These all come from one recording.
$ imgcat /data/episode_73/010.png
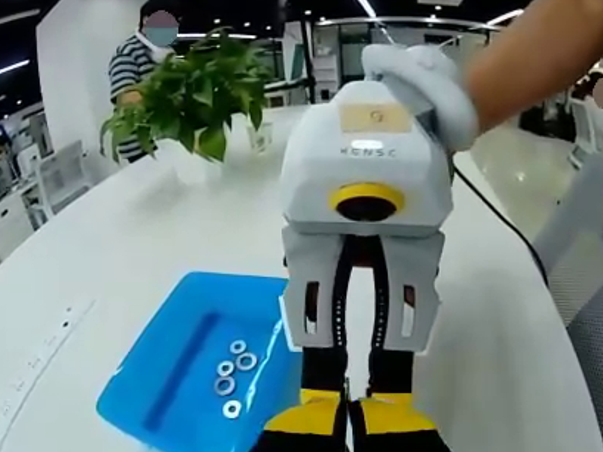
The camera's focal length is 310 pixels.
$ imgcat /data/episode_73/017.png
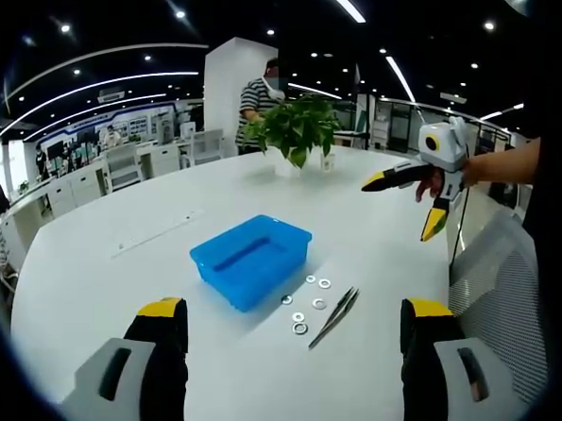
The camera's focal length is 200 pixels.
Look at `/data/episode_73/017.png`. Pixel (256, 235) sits 38 cm from the camera.
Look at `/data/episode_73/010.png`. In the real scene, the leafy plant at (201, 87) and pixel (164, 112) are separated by 10 cm, point to point.
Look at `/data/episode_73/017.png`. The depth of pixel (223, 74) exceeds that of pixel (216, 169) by 191 cm.
